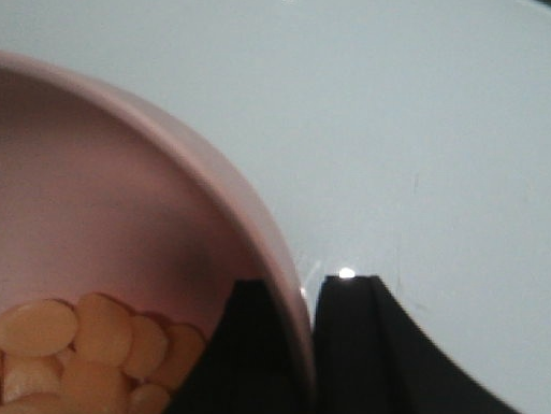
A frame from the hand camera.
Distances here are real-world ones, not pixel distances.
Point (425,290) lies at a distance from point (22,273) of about 27 cm.
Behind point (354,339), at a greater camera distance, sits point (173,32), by 43 cm.
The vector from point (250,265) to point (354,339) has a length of 5 cm.
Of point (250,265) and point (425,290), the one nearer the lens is point (250,265).
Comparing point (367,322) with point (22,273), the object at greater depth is point (22,273).
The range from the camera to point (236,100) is 47 cm.
